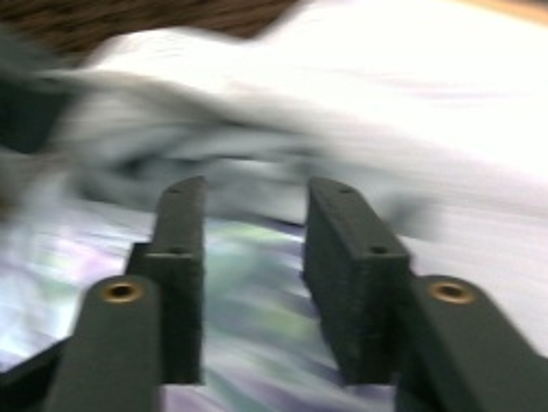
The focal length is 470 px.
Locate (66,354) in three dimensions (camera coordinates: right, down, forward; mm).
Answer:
(-26, 18, 56)

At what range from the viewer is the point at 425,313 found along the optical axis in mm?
70

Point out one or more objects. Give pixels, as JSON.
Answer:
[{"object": "floral cloth", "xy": [245, 293]}]

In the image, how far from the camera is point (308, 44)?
338 mm

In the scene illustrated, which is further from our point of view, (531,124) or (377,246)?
(531,124)

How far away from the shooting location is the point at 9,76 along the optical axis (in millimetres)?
109

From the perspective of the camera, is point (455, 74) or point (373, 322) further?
point (455, 74)

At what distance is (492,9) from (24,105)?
0.40m

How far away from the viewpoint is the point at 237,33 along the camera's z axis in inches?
13.10

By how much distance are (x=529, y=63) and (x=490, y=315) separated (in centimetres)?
32.5

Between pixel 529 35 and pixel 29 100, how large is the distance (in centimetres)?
37.3

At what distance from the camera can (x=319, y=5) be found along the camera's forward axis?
38.3 cm

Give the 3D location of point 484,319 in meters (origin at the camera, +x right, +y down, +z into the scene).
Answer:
(0.028, 0.015, 0.069)

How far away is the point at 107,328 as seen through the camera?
61mm

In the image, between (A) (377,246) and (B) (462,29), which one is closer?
(A) (377,246)

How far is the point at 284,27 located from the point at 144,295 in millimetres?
325

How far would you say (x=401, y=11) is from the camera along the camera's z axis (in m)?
0.38

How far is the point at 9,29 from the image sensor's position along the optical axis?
0.19m
